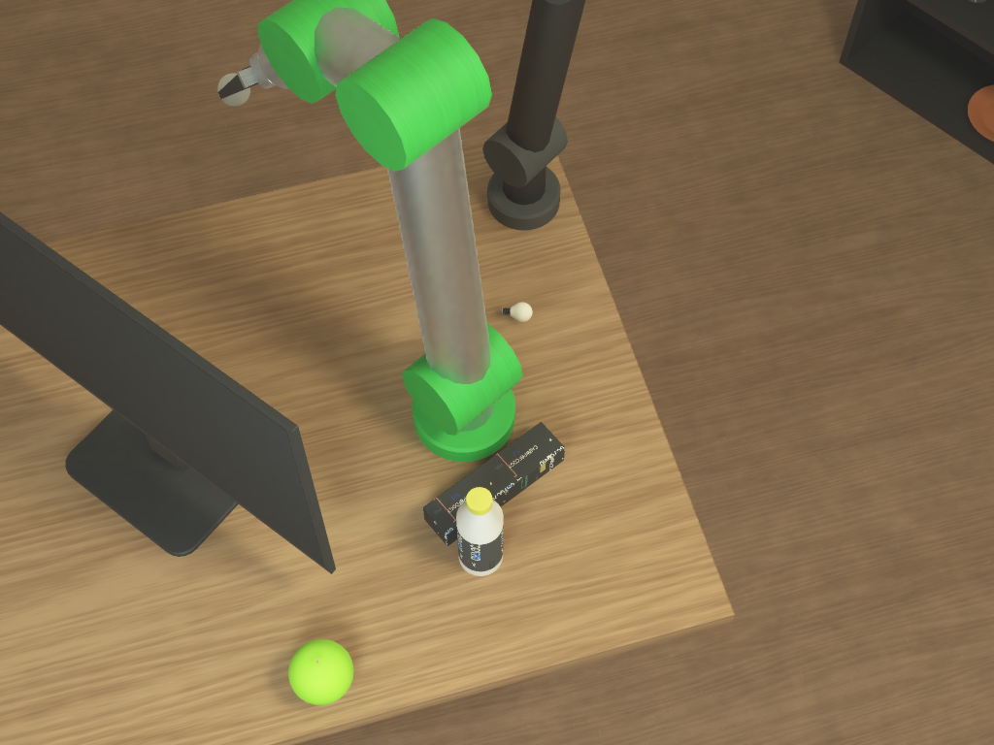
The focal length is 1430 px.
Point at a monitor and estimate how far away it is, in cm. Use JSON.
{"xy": [161, 406], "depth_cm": 160.8}
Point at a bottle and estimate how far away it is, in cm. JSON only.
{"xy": [480, 533], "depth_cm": 166.5}
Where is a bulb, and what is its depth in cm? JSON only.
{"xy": [518, 311], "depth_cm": 193.4}
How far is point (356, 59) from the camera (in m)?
1.402
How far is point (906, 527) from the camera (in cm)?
259.6
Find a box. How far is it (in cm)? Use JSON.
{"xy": [498, 477], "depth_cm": 179.7}
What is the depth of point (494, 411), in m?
1.847
